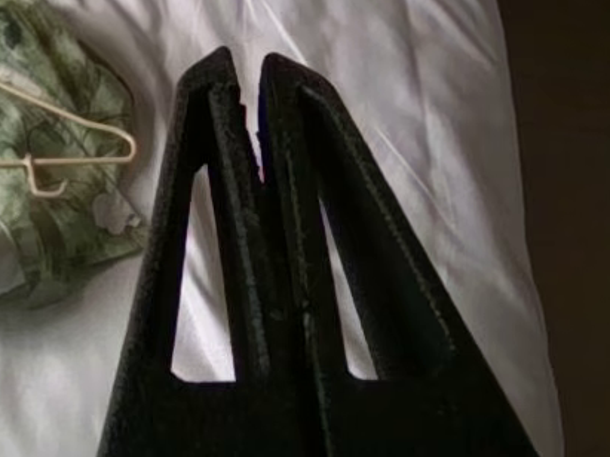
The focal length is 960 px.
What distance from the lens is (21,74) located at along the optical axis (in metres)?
0.627

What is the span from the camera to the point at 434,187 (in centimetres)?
67.4

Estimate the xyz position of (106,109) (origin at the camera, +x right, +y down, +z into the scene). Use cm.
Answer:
(-13.8, -8.3, 64.2)

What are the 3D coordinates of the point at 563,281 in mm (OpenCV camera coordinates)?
(356, 68, 1424)

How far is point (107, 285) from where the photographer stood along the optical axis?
606mm

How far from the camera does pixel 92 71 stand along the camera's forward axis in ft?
2.104

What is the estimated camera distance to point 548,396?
661mm

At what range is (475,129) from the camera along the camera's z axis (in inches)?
28.13

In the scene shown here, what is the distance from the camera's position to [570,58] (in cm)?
166.0

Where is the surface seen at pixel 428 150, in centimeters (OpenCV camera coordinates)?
(8.3, -5.7, 68.7)

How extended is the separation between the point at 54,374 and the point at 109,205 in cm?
12.2

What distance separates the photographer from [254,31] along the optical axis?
2.400ft

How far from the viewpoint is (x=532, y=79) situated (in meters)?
1.620

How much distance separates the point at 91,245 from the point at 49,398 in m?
0.102
